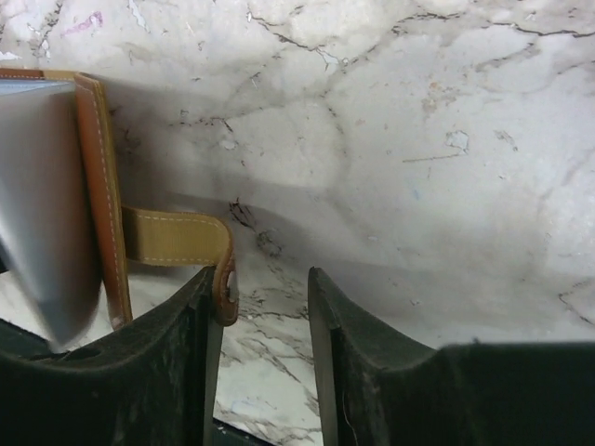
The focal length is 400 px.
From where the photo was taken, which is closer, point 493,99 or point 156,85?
point 493,99

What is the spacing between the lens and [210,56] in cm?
14.8

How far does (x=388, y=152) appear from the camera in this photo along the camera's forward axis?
13.6 cm

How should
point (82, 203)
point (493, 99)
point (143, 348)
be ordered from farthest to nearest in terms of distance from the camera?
point (82, 203)
point (493, 99)
point (143, 348)

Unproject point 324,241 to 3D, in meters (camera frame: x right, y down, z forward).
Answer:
(0.010, 0.007, 0.156)

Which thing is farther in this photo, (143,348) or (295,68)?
(295,68)

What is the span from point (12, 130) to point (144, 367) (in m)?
0.096

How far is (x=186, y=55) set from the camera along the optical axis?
0.152m

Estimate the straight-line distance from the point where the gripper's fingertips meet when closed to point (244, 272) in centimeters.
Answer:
2.9

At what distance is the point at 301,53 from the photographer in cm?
13.6

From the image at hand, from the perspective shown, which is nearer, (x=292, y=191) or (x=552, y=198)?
(x=552, y=198)

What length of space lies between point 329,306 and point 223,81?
95 millimetres

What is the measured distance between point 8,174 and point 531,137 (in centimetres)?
15.6

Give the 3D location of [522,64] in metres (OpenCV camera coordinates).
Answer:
(0.063, -0.044, 0.114)

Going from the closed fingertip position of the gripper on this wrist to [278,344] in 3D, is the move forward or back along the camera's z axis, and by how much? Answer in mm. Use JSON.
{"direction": "forward", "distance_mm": 34}

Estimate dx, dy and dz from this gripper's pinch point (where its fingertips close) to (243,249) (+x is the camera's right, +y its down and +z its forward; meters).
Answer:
(-0.011, -0.008, 0.023)

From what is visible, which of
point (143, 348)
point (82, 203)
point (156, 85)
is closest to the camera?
point (143, 348)

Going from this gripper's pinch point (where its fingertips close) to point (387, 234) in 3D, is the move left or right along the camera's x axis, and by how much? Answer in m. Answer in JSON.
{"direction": "right", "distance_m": 0.044}

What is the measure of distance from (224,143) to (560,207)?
11.6cm

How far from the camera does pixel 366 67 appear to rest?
13.0cm

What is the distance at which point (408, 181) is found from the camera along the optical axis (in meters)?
0.137

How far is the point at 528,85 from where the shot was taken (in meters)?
0.116

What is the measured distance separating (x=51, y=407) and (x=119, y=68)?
0.513ft

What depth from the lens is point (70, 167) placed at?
135mm

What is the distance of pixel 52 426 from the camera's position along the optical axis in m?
0.044

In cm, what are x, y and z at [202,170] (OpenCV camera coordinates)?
(-4.0, -2.2, 16.6)
